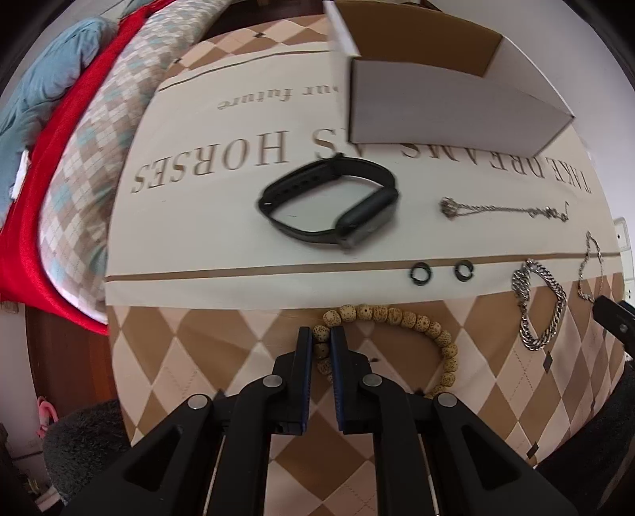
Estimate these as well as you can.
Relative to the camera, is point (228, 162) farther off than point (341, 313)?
yes
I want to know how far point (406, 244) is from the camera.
Approximately 139mm.
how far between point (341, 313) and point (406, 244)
I get 57mm.
